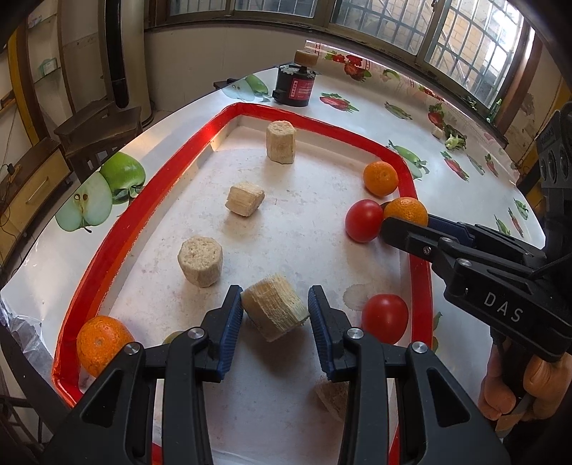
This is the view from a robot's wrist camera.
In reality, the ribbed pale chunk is 0.027 m wide.
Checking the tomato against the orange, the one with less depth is the orange.
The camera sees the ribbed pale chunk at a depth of 0.104 m.
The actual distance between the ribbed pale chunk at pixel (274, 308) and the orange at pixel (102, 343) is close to 0.091 m.
